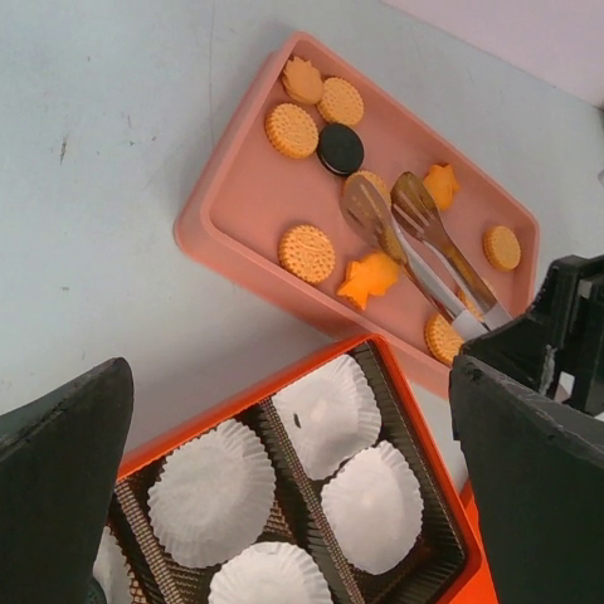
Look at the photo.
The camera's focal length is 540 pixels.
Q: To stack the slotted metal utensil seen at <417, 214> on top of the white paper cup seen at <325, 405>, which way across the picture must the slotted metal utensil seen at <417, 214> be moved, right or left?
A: left
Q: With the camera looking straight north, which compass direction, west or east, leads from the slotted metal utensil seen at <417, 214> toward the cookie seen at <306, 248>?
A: west
